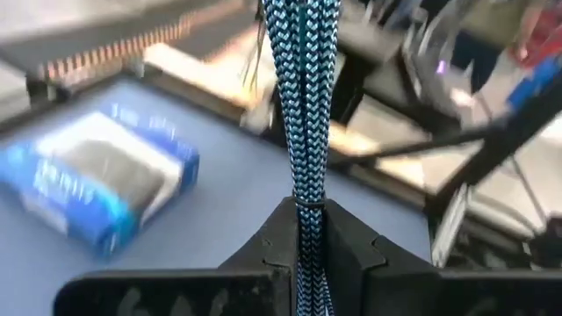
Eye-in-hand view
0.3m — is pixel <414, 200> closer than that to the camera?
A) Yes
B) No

B)

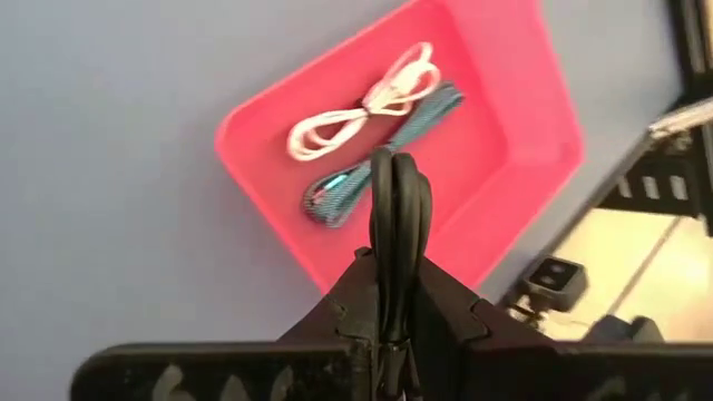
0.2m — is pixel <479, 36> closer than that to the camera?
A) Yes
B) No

B)

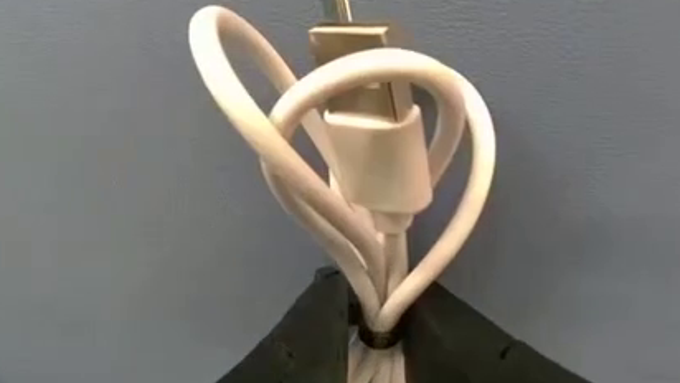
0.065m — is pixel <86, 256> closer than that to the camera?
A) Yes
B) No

B)

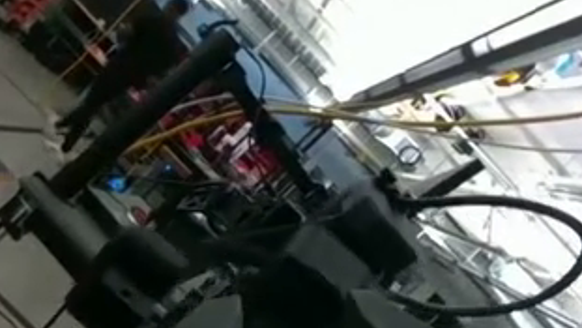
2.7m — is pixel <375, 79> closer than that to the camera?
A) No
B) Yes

A)

